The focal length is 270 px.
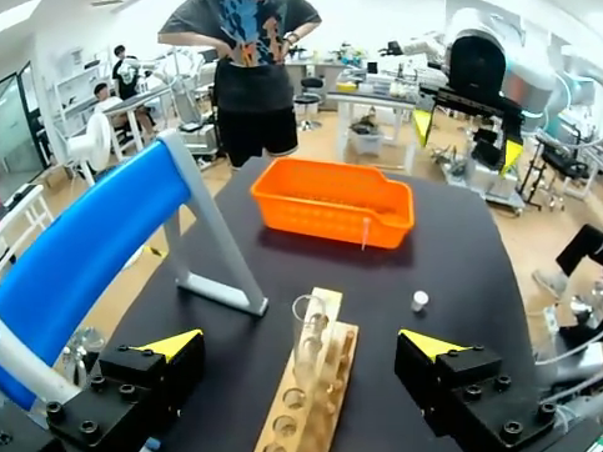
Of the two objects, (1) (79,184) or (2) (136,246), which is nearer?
(2) (136,246)

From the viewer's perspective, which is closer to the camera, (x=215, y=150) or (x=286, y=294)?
(x=286, y=294)

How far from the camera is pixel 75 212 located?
14.9 centimetres

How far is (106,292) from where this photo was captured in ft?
4.251

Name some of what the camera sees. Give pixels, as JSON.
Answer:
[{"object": "tube", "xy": [311, 322]}]

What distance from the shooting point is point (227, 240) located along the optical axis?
12.32 inches

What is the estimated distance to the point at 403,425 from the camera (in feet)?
0.792

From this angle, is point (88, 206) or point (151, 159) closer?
point (88, 206)

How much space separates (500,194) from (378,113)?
1.991 m

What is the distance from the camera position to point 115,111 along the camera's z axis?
7.348ft

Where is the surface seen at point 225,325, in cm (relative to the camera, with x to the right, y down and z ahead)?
(-11.3, 14.7, 36.4)

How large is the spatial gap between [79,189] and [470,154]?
4218 millimetres

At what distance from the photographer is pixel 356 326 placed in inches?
13.63

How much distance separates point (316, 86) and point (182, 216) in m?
2.367

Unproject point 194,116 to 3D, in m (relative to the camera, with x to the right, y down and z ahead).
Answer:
(-1.165, -1.207, 2.561)

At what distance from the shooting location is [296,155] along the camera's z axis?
2.528 meters

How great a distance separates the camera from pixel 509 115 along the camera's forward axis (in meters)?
0.219

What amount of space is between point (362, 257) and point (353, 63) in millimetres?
3787
